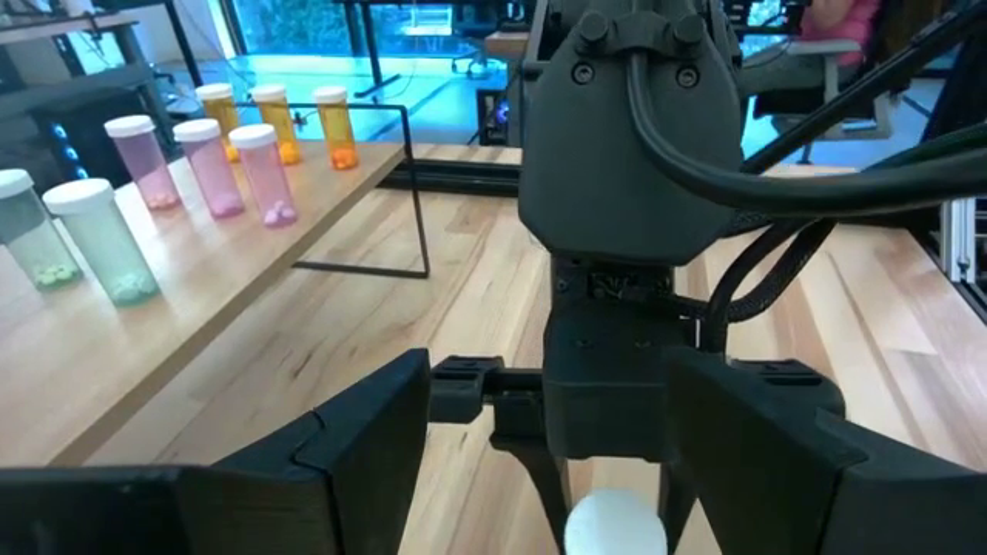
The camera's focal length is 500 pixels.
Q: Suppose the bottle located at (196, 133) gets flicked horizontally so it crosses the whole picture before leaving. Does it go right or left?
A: right
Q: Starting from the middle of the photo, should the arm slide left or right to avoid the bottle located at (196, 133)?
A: right
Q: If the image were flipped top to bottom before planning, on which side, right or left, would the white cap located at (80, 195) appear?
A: left
